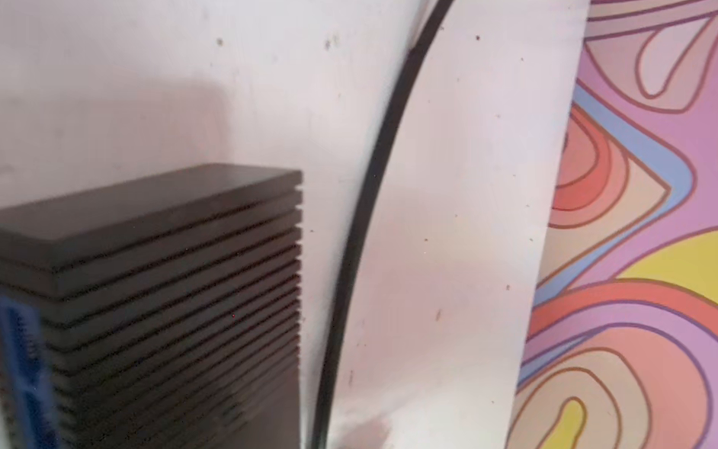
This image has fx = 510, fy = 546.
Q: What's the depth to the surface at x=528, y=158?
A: It's about 485 millimeters away.
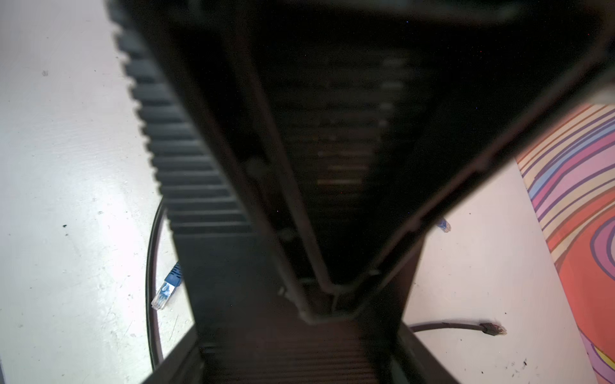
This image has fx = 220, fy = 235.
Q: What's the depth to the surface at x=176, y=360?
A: It's about 64 millimeters away.
